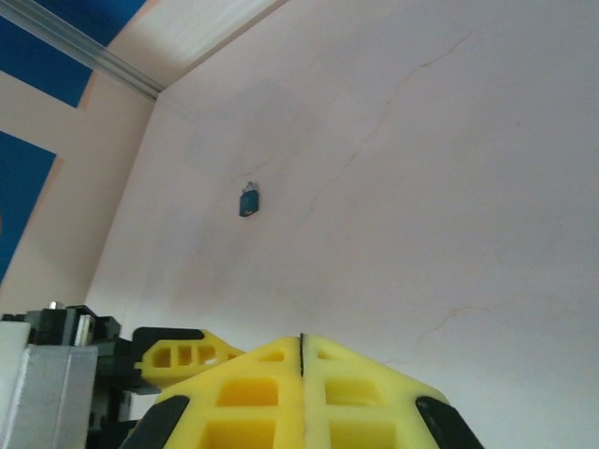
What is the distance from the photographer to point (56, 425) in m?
0.119

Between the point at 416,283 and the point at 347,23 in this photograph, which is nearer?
the point at 416,283

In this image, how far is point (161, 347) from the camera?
198 mm

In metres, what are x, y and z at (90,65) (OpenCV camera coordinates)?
(-0.440, -0.337, 0.773)

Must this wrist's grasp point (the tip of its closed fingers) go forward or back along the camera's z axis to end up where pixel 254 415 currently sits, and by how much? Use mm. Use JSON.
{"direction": "back", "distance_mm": 35}

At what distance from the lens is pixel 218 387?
67mm

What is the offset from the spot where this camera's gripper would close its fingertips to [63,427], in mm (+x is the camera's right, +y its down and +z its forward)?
(-79, 33, 26)

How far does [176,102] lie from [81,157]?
0.747ft

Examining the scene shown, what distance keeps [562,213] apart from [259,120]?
14.21 inches

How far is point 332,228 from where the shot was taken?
32.3 cm

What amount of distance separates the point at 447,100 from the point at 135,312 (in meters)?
0.487

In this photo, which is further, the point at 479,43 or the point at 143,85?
the point at 143,85

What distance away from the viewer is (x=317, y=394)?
0.211 feet

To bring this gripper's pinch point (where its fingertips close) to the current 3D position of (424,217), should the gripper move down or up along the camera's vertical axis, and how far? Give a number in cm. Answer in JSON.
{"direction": "up", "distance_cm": 3.9}

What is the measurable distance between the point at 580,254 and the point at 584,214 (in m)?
0.023

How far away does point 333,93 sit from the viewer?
390 millimetres

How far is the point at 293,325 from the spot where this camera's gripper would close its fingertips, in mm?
227

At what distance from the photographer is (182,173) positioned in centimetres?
59.1

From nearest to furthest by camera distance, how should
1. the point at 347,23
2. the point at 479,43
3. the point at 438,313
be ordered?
the point at 438,313, the point at 479,43, the point at 347,23

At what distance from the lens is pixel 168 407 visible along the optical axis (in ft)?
0.198

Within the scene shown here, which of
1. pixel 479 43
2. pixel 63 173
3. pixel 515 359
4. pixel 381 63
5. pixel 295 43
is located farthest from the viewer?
pixel 63 173

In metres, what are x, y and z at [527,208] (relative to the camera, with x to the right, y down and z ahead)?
(0.138, -0.010, 0.219)

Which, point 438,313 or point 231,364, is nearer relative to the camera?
point 231,364

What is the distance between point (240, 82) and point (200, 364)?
465mm

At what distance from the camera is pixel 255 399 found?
0.073m

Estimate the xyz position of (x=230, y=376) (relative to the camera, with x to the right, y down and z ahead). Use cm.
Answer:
(-1.3, 2.9, 7.1)

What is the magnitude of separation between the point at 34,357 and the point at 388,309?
0.205 metres
